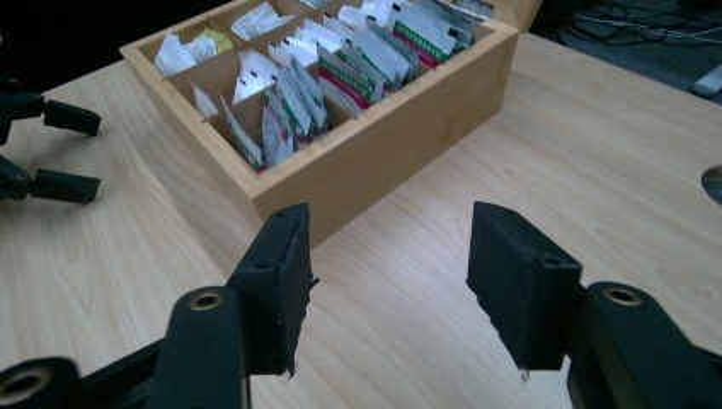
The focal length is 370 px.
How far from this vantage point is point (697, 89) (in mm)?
1259

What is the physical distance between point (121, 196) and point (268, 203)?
18.3cm

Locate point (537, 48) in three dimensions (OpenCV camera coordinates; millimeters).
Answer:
(184, -162, 384)

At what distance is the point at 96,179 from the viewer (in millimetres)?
294

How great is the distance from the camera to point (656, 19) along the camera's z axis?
157.2cm

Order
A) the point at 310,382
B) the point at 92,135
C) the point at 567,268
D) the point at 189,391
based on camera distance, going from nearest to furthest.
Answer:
the point at 189,391
the point at 567,268
the point at 310,382
the point at 92,135

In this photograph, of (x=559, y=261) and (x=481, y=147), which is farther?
(x=481, y=147)

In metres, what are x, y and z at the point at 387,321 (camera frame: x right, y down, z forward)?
(0.016, 0.070, 0.221)

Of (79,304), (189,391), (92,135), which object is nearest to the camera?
(189,391)

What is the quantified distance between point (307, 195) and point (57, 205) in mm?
240

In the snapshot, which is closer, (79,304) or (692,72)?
(79,304)

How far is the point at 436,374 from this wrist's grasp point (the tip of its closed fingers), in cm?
12.8

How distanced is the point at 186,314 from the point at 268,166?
7.86 inches

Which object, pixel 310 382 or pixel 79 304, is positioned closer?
pixel 310 382

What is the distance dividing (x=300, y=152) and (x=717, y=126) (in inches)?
13.02

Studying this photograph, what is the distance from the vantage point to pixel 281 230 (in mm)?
88

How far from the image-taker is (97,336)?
0.765 ft

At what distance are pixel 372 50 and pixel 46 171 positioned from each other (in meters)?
0.256

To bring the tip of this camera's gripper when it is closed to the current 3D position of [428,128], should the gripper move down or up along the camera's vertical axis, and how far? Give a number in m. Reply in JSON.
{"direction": "up", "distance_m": 0.061}

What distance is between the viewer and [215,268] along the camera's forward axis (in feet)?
0.838

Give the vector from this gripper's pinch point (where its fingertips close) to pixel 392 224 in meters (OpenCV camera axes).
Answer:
(0.014, 0.008, 0.152)

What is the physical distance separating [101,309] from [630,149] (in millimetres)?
403

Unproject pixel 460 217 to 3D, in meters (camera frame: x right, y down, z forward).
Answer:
(0.071, 0.009, 0.262)

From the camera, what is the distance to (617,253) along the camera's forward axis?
9.26 inches

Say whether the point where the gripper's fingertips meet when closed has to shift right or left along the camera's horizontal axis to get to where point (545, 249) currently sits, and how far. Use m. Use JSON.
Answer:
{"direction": "right", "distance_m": 0.029}

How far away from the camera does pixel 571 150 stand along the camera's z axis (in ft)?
0.959

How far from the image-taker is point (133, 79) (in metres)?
0.422
